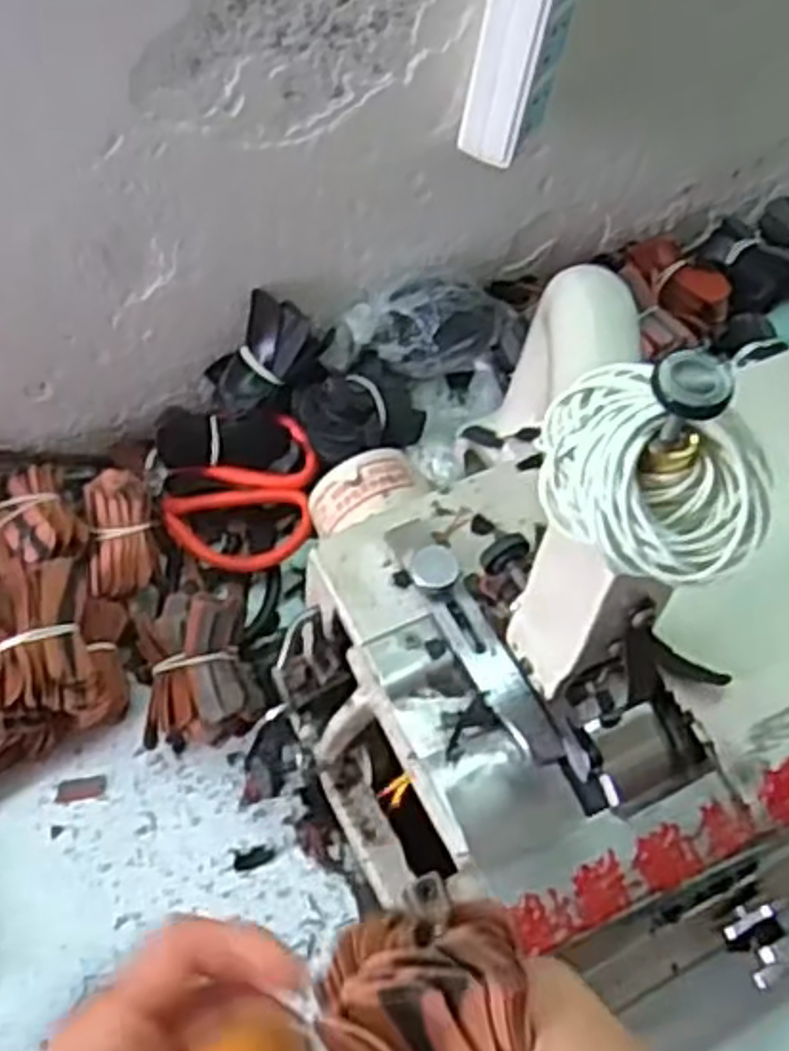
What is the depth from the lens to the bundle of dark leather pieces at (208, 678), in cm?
60.9
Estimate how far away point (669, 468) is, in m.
0.321
